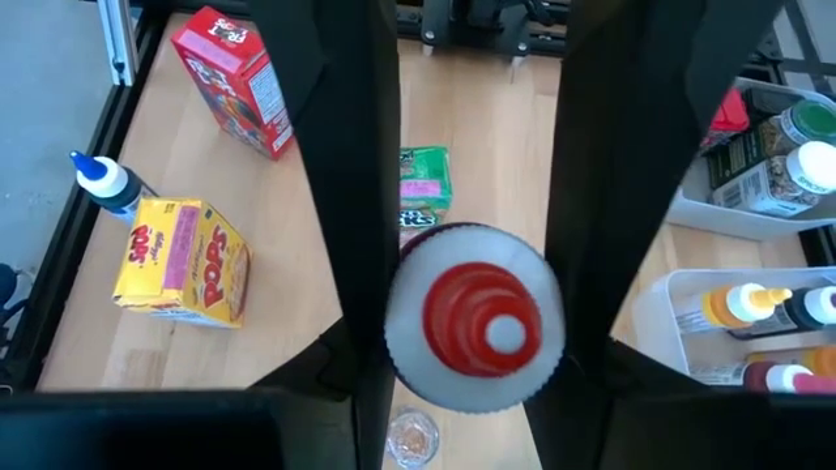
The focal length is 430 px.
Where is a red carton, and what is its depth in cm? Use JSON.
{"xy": [218, 47], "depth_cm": 32.1}
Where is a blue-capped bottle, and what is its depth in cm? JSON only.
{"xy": [114, 187], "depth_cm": 31.0}
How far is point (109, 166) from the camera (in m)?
0.307
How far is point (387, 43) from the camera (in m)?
0.061
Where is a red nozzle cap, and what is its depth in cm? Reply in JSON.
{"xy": [483, 332], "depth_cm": 5.4}
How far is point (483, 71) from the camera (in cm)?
49.3
